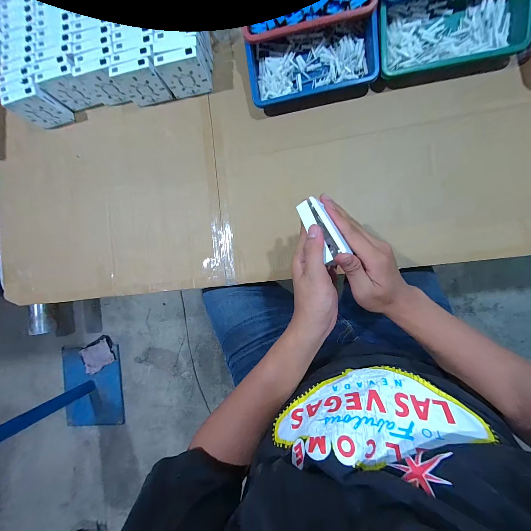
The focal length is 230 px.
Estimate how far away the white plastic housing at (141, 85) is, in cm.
50.0
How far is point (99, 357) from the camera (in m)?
1.292
